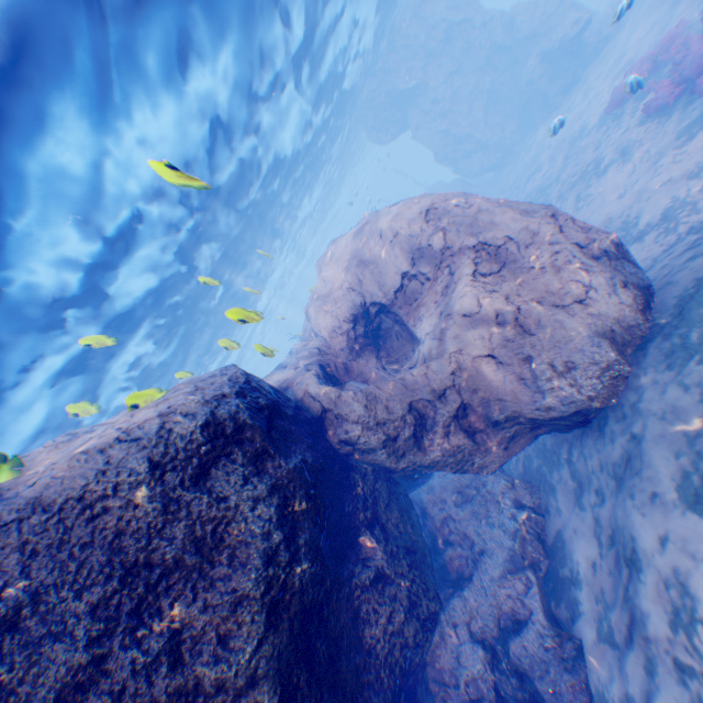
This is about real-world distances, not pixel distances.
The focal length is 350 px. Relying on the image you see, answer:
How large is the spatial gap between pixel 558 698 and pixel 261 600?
4.83 meters

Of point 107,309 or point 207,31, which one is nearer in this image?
point 207,31

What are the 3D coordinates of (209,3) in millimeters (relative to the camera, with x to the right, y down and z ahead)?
(-3743, -9149, 9250)

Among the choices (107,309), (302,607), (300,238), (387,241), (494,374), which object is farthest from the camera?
(300,238)

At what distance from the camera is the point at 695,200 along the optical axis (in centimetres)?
799

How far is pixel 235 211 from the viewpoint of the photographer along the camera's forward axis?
706 inches

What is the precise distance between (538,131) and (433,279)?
24.3 m

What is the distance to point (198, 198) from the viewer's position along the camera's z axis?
1394cm

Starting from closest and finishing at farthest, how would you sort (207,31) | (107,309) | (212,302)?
(207,31) → (107,309) → (212,302)

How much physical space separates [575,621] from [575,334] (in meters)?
4.32

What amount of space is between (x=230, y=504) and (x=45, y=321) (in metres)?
10.0

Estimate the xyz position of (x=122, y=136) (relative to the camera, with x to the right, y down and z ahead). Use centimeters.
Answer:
(-585, -549, 898)

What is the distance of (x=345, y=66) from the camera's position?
21.3 m

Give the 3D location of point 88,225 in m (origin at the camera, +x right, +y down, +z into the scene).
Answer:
(-7.13, -3.41, 9.52)

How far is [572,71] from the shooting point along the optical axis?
69.3 ft

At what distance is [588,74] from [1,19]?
27034 mm

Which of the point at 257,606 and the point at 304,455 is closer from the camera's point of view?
the point at 257,606

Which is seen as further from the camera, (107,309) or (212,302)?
(212,302)

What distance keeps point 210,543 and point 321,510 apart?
153cm

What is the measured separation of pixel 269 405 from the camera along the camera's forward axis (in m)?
4.66

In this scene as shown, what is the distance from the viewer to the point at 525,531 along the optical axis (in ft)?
21.5

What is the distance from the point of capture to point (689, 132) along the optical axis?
951 cm

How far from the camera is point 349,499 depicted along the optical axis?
18.9 ft
